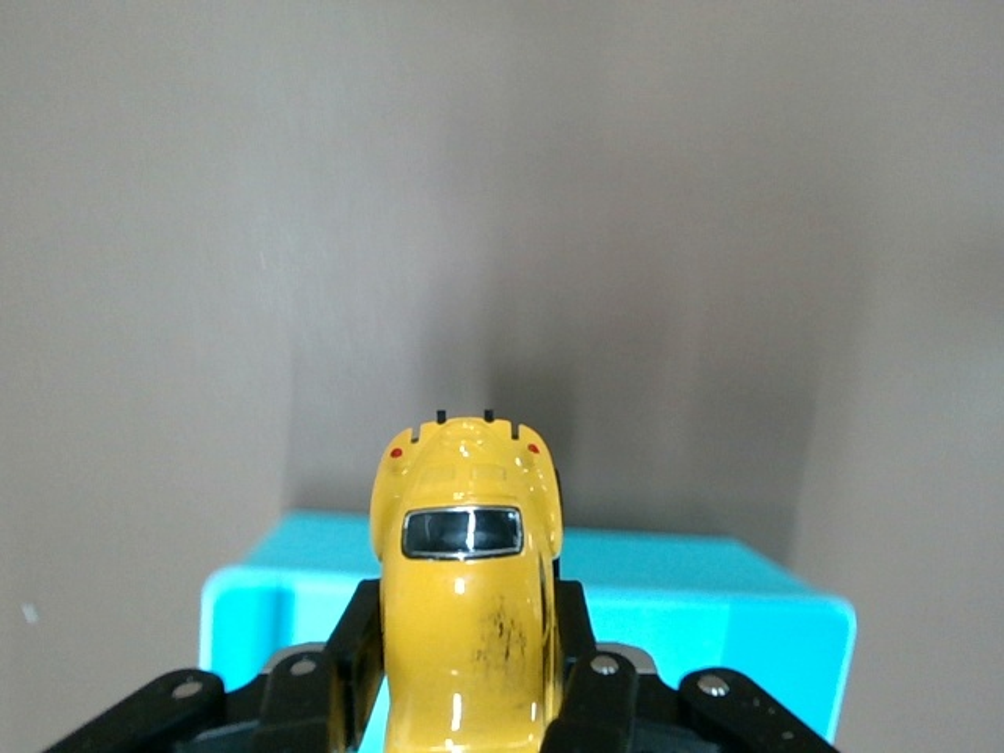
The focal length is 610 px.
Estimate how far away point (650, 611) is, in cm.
40.6
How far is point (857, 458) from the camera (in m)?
0.41
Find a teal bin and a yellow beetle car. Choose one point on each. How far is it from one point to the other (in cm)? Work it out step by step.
Teal bin: at (716, 620), depth: about 41.4 cm
Yellow beetle car: at (465, 509), depth: about 13.4 cm
Offset across the image: about 20.3 cm
Depth offset = 41.4 - 13.4 = 28.0 cm
Straight-line distance = sqrt(offset across the image^2 + depth offset^2) = sqrt(20.3^2 + 28.0^2) = 34.6 cm
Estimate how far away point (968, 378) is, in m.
0.41
